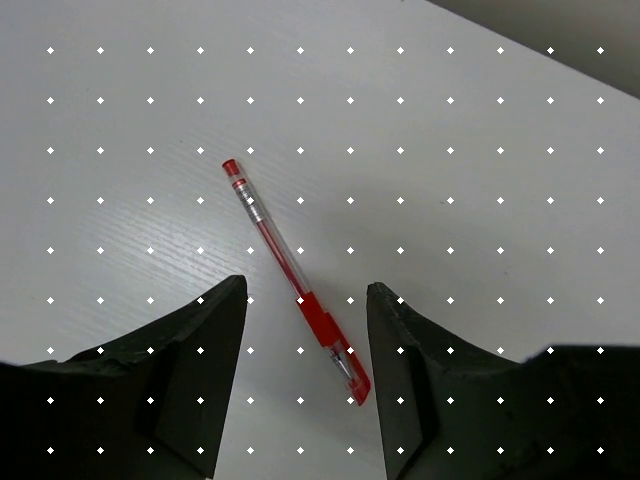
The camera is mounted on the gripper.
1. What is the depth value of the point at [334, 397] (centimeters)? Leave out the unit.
21.6
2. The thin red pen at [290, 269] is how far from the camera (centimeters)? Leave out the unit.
21.8
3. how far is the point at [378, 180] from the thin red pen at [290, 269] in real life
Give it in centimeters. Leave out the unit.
7.1
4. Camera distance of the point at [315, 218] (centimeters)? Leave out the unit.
22.1
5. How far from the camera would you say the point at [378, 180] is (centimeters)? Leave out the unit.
22.4
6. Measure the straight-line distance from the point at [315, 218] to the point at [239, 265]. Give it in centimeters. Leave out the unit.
5.0
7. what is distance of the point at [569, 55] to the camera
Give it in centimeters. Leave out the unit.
24.1
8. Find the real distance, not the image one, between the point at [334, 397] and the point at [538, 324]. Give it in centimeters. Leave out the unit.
12.3
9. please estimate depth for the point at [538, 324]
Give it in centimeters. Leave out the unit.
22.1
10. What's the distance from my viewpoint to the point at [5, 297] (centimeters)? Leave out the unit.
21.4
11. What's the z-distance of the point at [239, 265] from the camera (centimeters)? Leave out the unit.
21.9
